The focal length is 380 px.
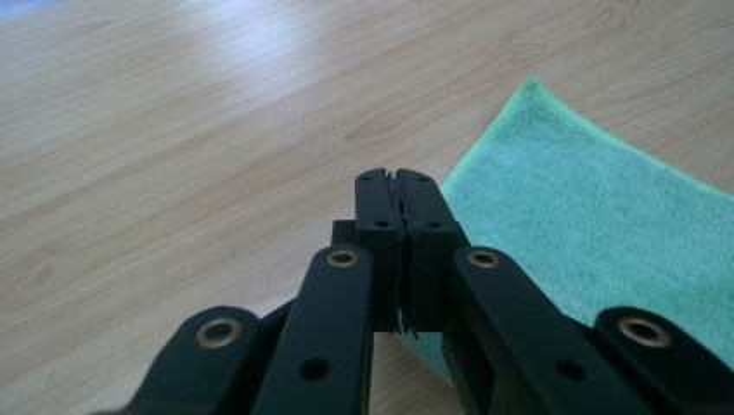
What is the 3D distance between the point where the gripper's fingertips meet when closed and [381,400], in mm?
83

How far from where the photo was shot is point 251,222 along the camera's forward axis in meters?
0.18

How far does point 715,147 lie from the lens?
213mm

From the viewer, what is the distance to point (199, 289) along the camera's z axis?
167 mm

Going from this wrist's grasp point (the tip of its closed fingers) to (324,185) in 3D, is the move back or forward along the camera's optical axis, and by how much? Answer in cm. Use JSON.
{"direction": "forward", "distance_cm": 8.3}

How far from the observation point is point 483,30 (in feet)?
0.84

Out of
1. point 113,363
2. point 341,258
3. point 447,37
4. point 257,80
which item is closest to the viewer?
point 341,258

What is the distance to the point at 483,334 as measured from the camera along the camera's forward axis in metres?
0.06

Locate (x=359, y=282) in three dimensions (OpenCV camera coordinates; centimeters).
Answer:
(-0.2, 1.4, 7.1)

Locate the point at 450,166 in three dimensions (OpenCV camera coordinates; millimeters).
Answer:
(45, -22, 202)

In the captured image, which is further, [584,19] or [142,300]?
[584,19]

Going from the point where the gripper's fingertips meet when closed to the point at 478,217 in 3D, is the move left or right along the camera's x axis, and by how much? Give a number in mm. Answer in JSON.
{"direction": "right", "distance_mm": 46}

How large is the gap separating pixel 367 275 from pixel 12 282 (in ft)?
0.60

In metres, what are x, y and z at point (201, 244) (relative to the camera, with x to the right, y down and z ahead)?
(-0.078, 0.017, 0.177)

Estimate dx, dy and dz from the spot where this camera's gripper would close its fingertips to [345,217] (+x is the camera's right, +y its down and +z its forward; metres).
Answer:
(-0.021, 0.003, 0.074)

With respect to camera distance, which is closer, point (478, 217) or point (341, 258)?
point (341, 258)

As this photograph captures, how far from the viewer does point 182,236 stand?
0.18m

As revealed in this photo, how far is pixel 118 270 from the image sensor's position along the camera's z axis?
0.17 metres

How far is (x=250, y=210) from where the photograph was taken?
18.7cm

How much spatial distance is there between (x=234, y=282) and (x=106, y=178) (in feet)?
0.31

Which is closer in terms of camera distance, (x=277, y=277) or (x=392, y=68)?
(x=277, y=277)

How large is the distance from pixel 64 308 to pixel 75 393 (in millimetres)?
37

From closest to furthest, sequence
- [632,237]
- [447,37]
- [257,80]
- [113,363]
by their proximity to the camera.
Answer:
[113,363] < [632,237] < [257,80] < [447,37]

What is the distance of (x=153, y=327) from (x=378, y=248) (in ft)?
0.41

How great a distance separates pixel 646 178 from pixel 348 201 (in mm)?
161

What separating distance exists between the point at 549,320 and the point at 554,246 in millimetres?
135

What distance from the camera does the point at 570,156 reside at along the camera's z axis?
8.14 inches
